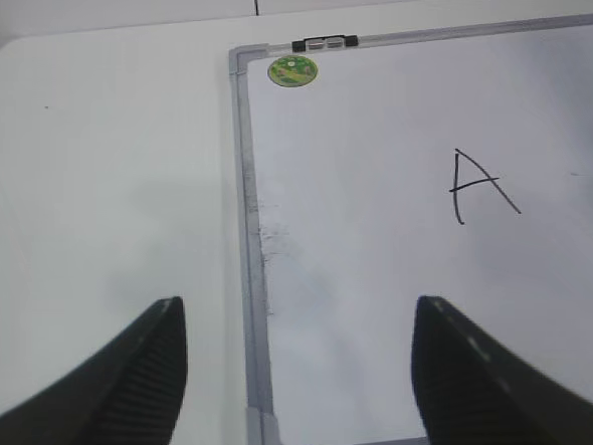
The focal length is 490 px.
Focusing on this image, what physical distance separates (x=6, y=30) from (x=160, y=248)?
41.0cm

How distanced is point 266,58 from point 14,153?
0.935 ft

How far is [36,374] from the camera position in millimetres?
364

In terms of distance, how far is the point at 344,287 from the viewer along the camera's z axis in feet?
1.281

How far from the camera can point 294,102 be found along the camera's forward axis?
518 mm

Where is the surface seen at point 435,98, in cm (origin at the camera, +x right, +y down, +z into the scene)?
(14.5, -12.9, 51.3)

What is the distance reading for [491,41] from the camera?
564 mm

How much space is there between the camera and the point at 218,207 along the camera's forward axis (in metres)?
0.446

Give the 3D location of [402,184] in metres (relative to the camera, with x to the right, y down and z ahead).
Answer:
(0.096, -0.035, 0.449)

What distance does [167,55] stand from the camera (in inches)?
23.07

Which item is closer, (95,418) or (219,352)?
(95,418)

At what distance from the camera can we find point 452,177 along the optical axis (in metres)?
0.451

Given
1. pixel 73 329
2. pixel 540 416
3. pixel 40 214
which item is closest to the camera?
pixel 540 416

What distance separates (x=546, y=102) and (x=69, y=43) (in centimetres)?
55.4

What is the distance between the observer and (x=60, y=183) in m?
0.473

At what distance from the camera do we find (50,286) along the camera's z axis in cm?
40.7

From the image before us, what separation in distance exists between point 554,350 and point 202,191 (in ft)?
1.016

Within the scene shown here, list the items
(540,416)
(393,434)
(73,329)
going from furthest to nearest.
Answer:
1. (73,329)
2. (393,434)
3. (540,416)

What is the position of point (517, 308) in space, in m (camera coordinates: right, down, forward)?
(0.163, 0.064, 0.374)

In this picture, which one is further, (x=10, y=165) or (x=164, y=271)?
(x=10, y=165)

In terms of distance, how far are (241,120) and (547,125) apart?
0.990ft

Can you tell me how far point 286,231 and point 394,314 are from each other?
0.113 metres

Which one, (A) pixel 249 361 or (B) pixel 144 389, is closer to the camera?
(B) pixel 144 389
